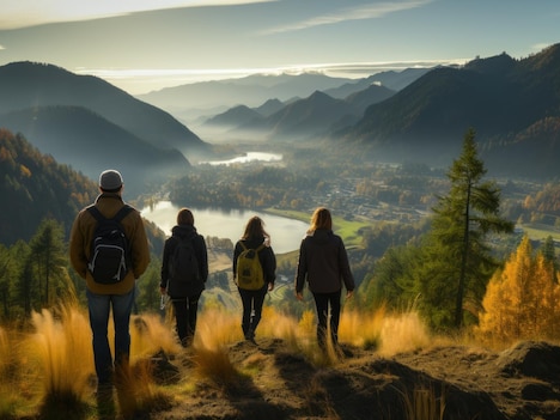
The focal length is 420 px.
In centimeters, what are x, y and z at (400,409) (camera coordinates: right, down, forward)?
(134, 223, 467)

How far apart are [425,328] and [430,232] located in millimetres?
14363

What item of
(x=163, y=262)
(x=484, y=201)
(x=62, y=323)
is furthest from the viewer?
(x=484, y=201)

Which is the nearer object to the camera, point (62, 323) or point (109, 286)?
point (109, 286)

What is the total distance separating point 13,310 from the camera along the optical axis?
29.1 meters

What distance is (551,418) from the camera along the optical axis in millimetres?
4868

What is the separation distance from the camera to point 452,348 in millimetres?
7509

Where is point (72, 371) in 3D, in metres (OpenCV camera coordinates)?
(-2.50, 1.94, 4.93)

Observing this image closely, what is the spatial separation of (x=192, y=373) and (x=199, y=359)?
1.26 ft

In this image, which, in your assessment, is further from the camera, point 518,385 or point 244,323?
point 244,323

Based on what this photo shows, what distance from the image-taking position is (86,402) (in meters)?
4.85

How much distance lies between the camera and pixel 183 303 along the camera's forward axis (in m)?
7.93

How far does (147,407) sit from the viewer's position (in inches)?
182

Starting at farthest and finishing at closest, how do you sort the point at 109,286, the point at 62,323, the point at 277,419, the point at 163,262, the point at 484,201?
1. the point at 484,201
2. the point at 163,262
3. the point at 62,323
4. the point at 109,286
5. the point at 277,419

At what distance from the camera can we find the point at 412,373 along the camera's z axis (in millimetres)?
5527

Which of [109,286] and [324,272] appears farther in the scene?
[324,272]

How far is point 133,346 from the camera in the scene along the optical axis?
24.0 feet

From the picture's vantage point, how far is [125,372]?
5.11 meters

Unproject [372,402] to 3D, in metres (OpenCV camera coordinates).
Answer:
(1.06, 2.22, 4.81)

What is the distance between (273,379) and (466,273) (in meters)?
16.7

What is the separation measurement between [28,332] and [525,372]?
27.4ft

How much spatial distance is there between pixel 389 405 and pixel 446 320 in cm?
1859

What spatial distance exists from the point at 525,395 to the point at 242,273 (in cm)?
493
